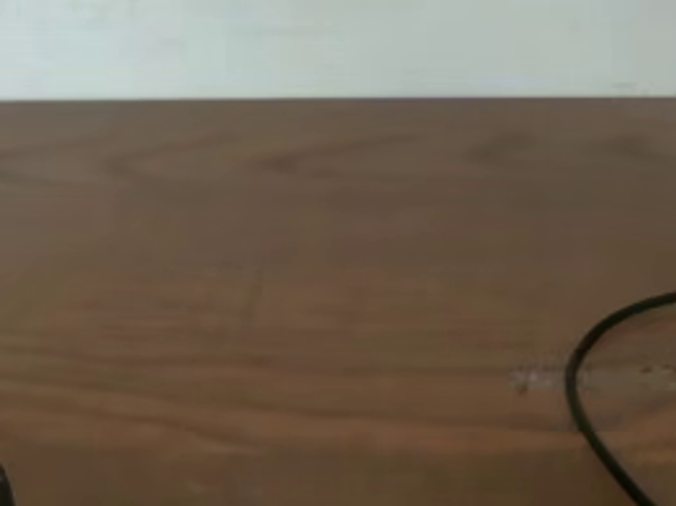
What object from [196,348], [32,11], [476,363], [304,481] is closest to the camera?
[304,481]

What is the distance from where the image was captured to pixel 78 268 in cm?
45.2

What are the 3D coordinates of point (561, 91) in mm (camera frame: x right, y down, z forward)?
(162, -117, 587)

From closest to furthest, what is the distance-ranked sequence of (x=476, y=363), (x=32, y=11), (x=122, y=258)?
(x=476, y=363) < (x=122, y=258) < (x=32, y=11)

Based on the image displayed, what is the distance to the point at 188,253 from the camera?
17.95 inches

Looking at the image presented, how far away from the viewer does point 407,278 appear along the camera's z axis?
420 millimetres

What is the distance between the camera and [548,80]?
1.918 ft

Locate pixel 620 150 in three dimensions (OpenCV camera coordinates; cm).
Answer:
(18.2, -6.6, 51.8)

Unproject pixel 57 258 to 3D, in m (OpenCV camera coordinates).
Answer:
(-0.147, 0.002, 0.461)

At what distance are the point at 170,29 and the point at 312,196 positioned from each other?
187mm

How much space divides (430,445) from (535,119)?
0.31 m

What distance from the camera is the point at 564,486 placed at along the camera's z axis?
302mm

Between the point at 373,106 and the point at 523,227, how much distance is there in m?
0.19

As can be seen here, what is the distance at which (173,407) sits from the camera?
1.172 feet

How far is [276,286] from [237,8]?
0.801 feet

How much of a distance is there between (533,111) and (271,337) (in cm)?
28.5

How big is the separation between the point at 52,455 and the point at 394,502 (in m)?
0.14

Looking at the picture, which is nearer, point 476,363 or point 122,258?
point 476,363

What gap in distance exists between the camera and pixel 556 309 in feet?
1.28

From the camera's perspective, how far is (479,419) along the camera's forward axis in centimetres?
33.5

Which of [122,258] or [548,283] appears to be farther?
[122,258]

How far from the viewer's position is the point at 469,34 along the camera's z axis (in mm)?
571
